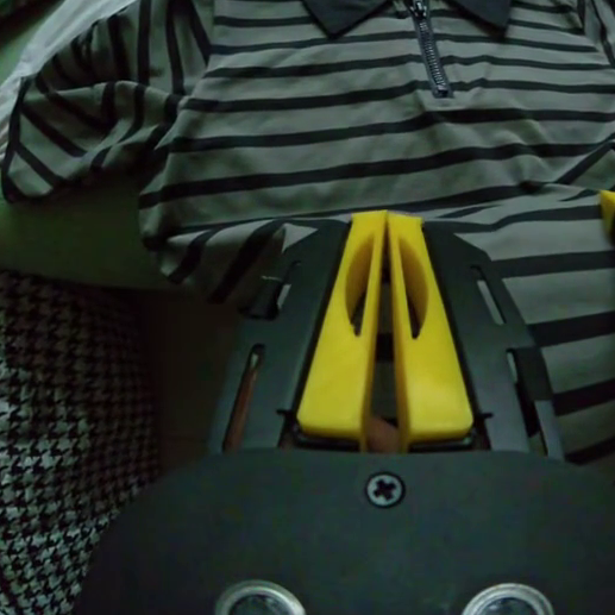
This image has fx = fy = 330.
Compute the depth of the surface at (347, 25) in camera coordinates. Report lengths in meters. 0.215 m.
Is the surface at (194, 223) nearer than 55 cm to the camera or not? Yes.
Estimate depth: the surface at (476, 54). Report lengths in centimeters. 19.9 cm.
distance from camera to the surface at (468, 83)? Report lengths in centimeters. 19.4 cm.
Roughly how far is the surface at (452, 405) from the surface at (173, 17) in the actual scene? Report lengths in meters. 0.355 m.
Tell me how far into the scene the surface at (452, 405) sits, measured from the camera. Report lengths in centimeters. 6.6 cm.
